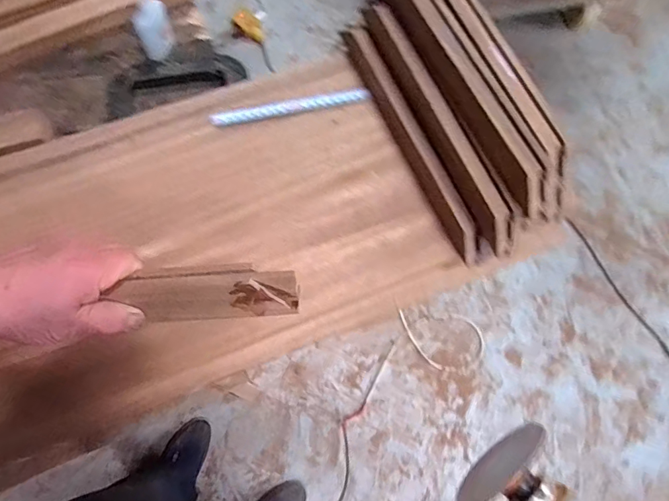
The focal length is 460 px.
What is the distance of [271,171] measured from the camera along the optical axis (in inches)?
20.74

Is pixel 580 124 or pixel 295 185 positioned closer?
pixel 295 185

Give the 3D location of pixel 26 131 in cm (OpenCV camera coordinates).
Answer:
(-38.9, -15.0, 55.6)

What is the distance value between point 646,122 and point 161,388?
6.102ft

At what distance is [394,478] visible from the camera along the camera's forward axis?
122.3 cm

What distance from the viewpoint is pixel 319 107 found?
0.554 metres

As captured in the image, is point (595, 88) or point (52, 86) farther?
point (595, 88)

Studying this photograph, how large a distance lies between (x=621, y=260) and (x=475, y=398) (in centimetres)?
67.6

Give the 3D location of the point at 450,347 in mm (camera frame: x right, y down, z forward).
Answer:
(335, 282, 1342)

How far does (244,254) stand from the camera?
50.2 cm

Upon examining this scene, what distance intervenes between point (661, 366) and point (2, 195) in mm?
1683

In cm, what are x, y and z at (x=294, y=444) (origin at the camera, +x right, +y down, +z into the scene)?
(-10.8, 52.1, 122.1)

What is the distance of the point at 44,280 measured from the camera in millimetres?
321

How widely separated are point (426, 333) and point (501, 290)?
0.274m

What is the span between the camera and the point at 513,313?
4.589 feet

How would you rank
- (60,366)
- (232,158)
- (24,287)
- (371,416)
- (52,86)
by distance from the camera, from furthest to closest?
(371,416) → (52,86) → (232,158) → (60,366) → (24,287)

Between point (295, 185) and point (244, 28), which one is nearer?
point (295, 185)

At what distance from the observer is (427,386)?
1.304 m

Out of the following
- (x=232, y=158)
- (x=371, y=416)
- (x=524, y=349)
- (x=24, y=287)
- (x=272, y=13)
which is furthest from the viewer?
(x=272, y=13)

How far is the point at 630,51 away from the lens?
1.764 meters

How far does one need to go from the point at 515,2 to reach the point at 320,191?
1.554m

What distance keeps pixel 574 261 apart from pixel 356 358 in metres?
0.740

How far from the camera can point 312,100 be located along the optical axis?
21.79 inches
